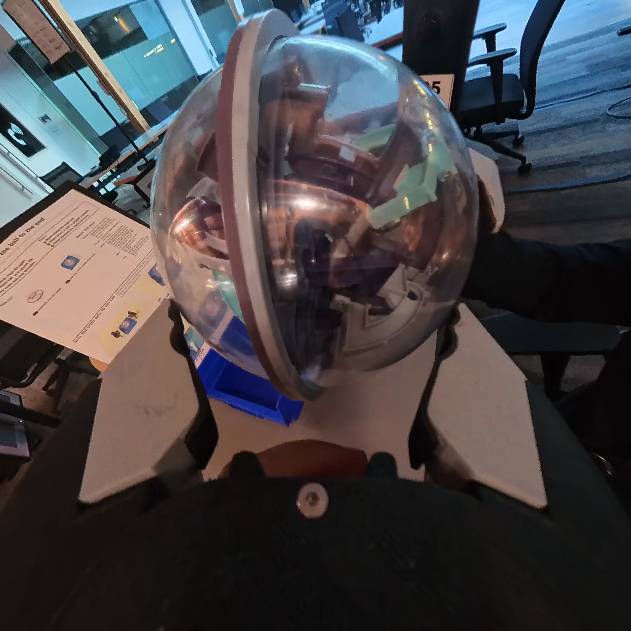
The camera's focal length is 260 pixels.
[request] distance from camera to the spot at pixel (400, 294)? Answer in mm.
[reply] 97 mm
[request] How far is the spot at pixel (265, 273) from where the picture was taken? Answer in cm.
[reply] 7.6 cm
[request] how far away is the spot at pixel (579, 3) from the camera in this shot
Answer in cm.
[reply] 321.4 cm
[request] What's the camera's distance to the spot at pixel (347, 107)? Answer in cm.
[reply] 9.0 cm
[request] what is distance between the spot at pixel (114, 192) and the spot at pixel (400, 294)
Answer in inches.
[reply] 187.6 in
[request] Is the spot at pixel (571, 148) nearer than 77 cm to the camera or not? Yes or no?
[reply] no
